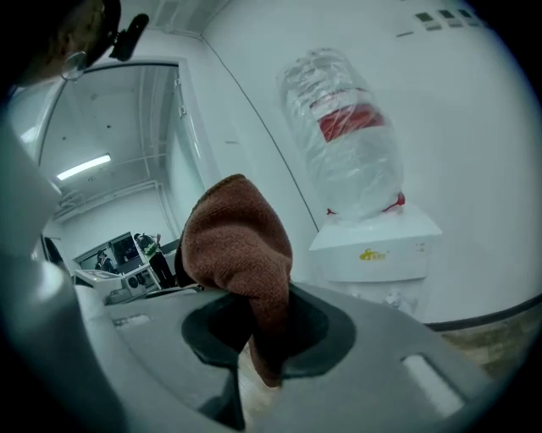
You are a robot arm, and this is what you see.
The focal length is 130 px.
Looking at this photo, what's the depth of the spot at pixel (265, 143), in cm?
62.3

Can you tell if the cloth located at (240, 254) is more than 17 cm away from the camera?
No

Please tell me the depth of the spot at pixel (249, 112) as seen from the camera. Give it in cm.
60.7

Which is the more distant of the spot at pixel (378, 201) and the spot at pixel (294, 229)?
spot at pixel (294, 229)

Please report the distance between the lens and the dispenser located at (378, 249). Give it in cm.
20.5

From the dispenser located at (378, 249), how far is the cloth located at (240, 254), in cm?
26.4

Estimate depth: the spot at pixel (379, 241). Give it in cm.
20.0

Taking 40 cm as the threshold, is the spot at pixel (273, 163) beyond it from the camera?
Yes

